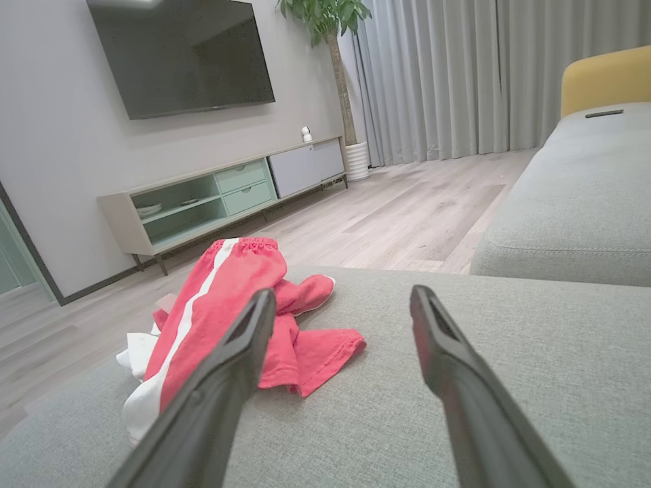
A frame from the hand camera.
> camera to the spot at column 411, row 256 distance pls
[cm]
144.1 centimetres
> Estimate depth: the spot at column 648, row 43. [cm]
250.2 centimetres
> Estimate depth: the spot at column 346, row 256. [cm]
162.0 centimetres
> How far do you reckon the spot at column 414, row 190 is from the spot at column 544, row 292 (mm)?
2401 millimetres
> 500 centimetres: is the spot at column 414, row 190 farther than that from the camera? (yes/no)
no
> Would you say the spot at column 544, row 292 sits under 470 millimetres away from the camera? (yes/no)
yes
